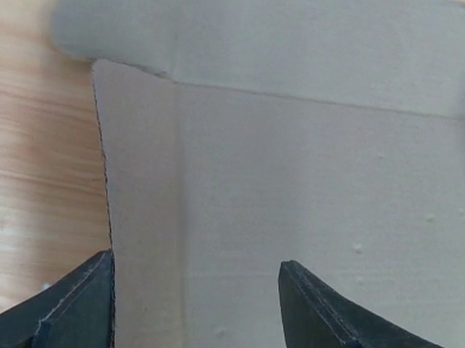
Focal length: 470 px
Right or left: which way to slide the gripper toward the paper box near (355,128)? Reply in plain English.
With the gripper as reference, the paper box near (355,128) sits to the right.
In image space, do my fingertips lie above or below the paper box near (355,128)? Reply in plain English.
The fingertips appear below the paper box near (355,128) in the picture.
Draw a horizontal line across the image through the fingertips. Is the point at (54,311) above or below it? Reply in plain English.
In the image, the point at (54,311) is below the fingertips.
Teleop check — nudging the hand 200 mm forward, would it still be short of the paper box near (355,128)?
no
